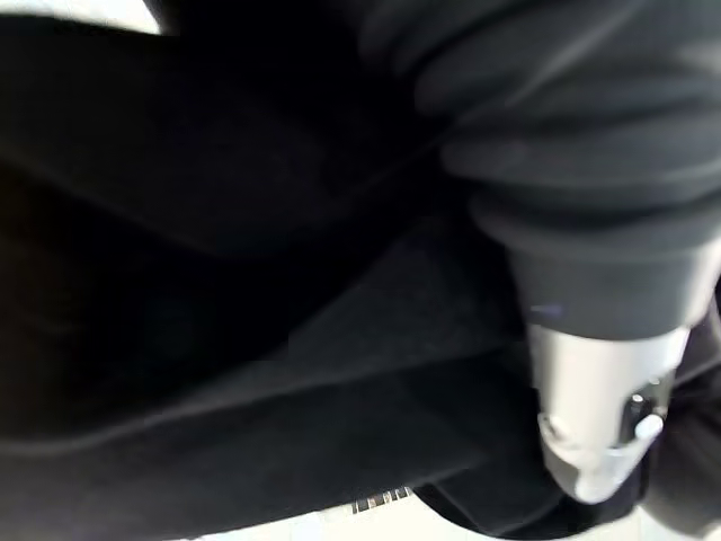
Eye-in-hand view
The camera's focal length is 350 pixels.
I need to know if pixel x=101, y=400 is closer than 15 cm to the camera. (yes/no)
yes
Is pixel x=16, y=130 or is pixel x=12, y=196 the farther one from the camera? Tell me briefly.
Pixel x=16, y=130, it's more distant.
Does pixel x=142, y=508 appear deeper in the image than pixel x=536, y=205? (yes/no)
yes
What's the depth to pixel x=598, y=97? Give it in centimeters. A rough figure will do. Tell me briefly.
8 cm.
